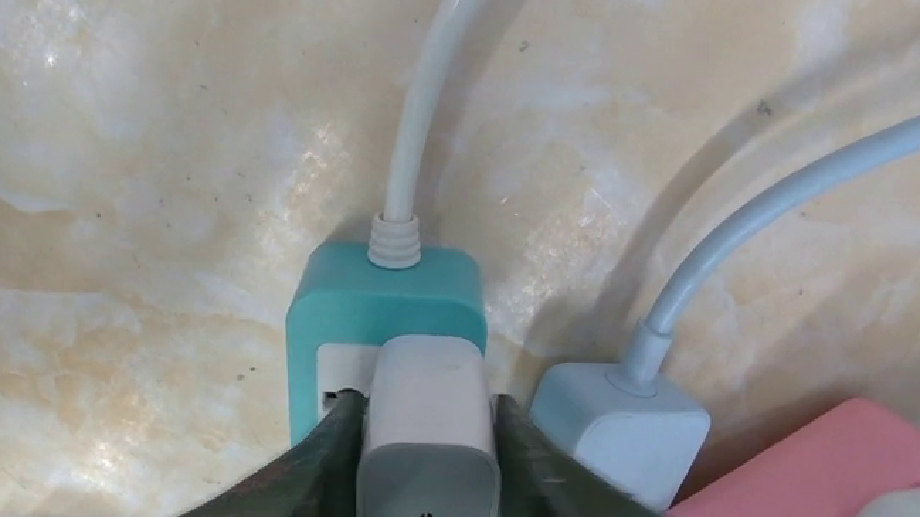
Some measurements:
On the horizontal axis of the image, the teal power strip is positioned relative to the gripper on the left.
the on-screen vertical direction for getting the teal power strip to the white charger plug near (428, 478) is down
